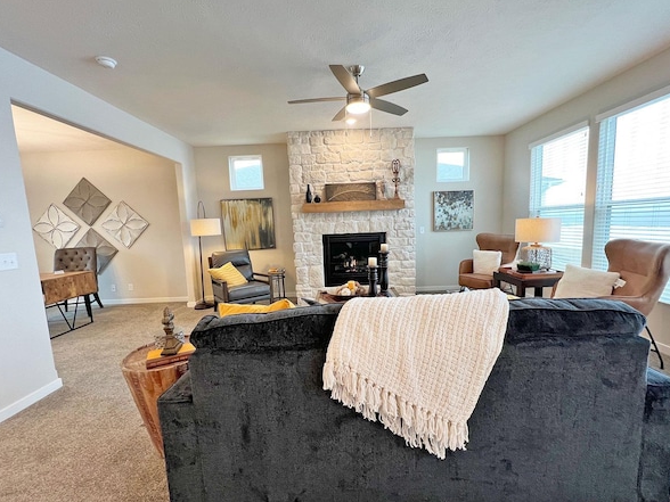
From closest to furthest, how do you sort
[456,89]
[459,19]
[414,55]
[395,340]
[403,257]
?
[395,340] < [459,19] < [414,55] < [456,89] < [403,257]

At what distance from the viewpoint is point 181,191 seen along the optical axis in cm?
482

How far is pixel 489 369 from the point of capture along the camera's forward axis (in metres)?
1.05

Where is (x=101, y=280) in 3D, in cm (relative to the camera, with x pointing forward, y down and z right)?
(519, 50, -388)

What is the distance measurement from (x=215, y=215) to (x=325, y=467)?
15.5 ft

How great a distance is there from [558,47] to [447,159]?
274 centimetres

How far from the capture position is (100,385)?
2.52 meters

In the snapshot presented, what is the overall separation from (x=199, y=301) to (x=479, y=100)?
4.88 m

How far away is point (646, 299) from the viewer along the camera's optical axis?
7.12ft

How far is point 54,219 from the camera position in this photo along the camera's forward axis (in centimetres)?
506

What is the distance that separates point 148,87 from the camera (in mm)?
2883

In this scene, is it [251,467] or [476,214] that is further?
[476,214]

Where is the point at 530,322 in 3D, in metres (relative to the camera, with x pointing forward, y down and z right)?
(1.10, 0.26, 0.72)

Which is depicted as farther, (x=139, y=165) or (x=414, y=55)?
(x=139, y=165)

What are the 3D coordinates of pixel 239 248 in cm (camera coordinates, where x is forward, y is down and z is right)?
(521, -3, -160)

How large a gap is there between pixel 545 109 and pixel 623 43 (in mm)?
1556

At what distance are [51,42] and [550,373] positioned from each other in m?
3.46

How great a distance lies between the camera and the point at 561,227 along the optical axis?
137 inches

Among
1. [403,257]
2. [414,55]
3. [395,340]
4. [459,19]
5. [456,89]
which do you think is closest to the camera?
[395,340]

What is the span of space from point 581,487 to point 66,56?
396 centimetres

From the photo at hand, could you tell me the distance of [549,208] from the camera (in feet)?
13.3

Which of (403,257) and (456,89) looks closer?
(456,89)

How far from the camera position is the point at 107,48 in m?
2.25
